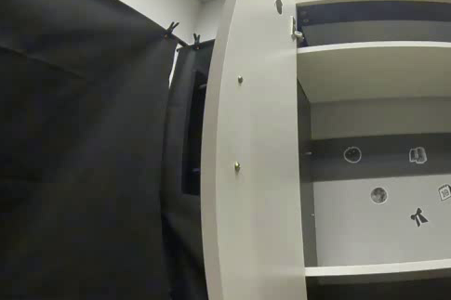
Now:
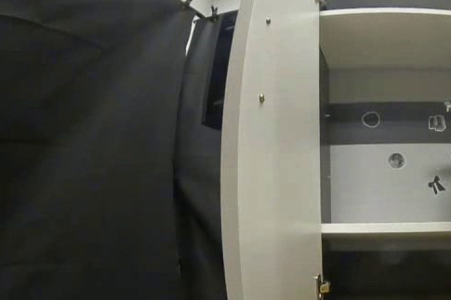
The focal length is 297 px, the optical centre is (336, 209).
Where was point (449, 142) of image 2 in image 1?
[430, 174]
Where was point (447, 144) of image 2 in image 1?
[428, 176]
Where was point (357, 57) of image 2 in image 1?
[337, 90]
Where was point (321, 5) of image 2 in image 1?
[298, 40]
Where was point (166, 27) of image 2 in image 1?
[149, 57]
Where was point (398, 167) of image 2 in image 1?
[380, 202]
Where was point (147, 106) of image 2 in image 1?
[133, 140]
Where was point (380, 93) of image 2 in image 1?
[360, 126]
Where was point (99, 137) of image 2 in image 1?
[87, 174]
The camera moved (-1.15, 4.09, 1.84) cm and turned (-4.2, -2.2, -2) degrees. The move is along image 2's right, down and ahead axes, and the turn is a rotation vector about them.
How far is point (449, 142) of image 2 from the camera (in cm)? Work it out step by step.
Same point in image 1: (430, 174)
Lens distortion: too large to triangulate
Depth by eye ≈ 66.2 cm
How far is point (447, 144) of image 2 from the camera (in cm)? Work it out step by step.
Same point in image 1: (428, 176)
Lens distortion: too large to triangulate
Depth by eye ≈ 66.2 cm
